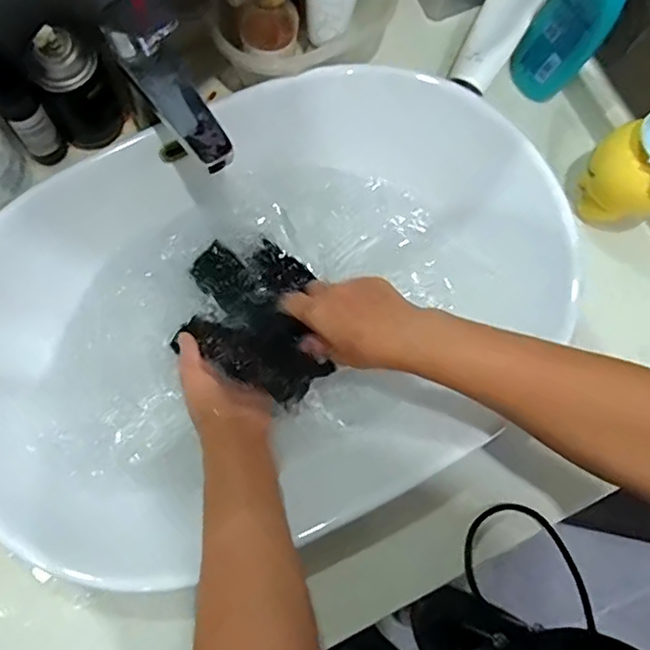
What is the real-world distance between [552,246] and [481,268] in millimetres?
69

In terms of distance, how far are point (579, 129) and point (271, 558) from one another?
0.54 m

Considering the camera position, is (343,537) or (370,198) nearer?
(343,537)

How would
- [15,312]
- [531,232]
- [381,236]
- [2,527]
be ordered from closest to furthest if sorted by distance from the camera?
[2,527]
[15,312]
[531,232]
[381,236]

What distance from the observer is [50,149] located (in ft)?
1.81

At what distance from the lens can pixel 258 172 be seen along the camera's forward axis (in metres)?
0.61

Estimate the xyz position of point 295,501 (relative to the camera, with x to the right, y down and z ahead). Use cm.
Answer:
(-2.7, 15.6, 52.3)

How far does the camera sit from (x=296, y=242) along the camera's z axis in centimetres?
64.0

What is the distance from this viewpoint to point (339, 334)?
1.554 feet

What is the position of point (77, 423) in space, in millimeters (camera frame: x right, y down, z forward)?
(-233, 94, 538)

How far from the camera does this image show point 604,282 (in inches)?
25.37

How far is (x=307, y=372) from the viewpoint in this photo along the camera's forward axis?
58.4cm

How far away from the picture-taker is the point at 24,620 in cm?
49.8

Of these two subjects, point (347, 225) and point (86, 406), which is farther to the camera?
point (347, 225)

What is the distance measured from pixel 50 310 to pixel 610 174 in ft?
1.79

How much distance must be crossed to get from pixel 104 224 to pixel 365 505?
371 mm

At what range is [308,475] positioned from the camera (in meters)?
0.54

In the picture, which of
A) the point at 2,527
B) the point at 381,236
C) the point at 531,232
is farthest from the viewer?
the point at 381,236

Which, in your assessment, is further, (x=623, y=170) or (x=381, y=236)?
(x=381, y=236)

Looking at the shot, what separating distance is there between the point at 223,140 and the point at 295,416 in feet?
0.86

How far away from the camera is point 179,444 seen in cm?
57.2

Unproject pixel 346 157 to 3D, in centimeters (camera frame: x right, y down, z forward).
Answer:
(2.1, -17.2, 61.4)

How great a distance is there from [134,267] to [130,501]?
0.23 m
